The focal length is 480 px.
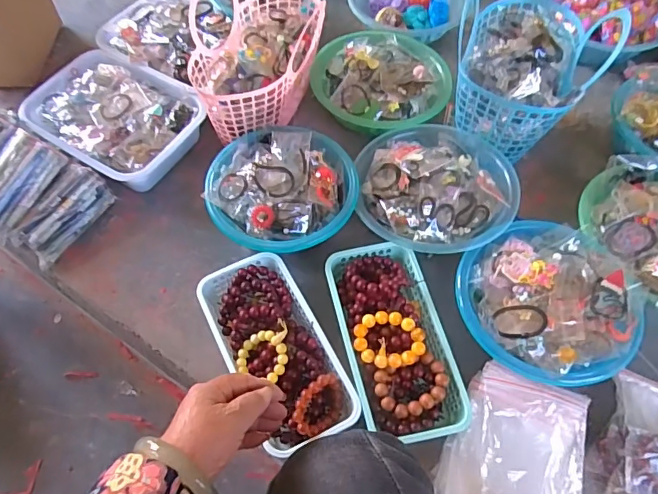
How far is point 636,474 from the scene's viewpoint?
58.3 centimetres

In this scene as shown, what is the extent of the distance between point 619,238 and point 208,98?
2.050 ft

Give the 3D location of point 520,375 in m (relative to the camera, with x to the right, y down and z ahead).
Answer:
(0.233, 0.159, 0.611)

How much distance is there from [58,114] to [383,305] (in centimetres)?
62.3

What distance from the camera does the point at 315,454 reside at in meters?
0.383

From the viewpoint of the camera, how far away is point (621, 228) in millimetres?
709

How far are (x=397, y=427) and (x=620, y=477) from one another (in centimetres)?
26.5

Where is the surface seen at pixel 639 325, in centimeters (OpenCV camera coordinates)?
(38.2, 9.9, 63.2)

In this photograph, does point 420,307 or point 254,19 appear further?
point 254,19

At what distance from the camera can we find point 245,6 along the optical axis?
2.631 ft

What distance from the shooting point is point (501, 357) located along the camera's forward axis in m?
0.617

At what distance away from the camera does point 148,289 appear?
70.8 cm

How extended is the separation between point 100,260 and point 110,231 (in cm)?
6.4

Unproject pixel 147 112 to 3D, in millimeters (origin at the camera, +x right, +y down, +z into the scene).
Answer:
(-303, -222, 789)

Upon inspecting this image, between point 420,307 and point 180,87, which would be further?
point 180,87

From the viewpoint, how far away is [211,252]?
29.31 inches

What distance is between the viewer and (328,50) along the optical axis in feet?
2.917

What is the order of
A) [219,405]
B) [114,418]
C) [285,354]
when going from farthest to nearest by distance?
[114,418]
[285,354]
[219,405]

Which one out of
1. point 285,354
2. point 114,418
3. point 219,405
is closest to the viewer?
point 219,405

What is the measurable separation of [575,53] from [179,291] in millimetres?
716

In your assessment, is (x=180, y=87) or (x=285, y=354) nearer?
(x=285, y=354)

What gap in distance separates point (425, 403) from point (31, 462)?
629 mm

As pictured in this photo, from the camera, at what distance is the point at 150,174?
752 millimetres
